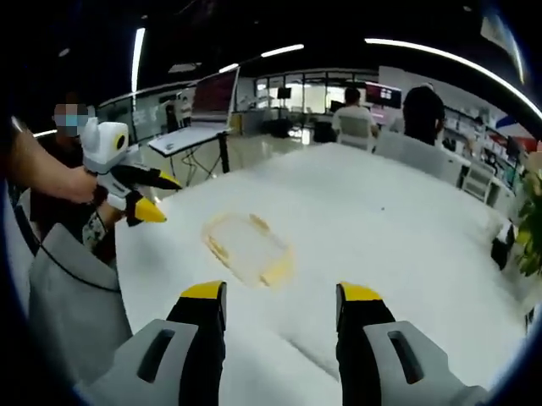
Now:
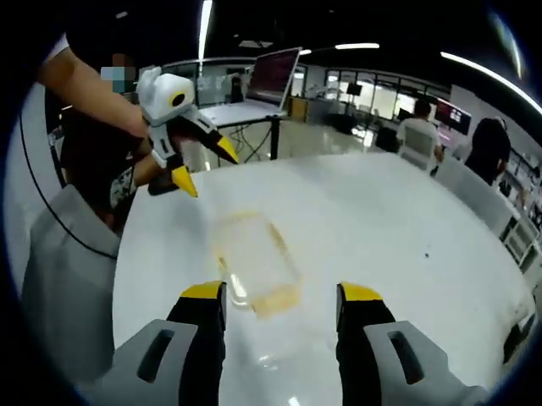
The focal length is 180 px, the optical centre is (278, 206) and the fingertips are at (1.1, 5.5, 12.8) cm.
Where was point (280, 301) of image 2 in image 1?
[279, 270]
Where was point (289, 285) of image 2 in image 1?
[282, 257]
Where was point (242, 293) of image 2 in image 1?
[247, 273]
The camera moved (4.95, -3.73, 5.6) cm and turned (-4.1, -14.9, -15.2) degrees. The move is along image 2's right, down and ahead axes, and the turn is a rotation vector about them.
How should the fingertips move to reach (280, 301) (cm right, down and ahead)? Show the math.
Match in image 1: (279, 270)
Lens distortion: too large to triangulate
Estimated depth ~ 21.2 cm
Right of the camera ~ 0.2 cm
Down from the camera ~ 12.6 cm
Offset = (right, down, depth) - fingertips = (0.2, 12.6, 21.2) - (1.1, 5.5, 12.8) = (-0.9, 7.1, 8.4) cm
Would closing now pinch that exact spot? no
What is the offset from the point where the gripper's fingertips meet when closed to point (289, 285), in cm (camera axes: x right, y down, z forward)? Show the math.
Match in image 1: (282, 257)
Lens distortion: too large to triangulate
Estimated depth ~ 23.7 cm
Right of the camera ~ 1.5 cm
Down from the camera ~ 11.3 cm
Offset = (right, down, depth) - fingertips = (1.5, 11.3, 23.7) - (1.1, 5.5, 12.8) = (0.4, 5.8, 10.9) cm
Would closing now pinch that exact spot? no
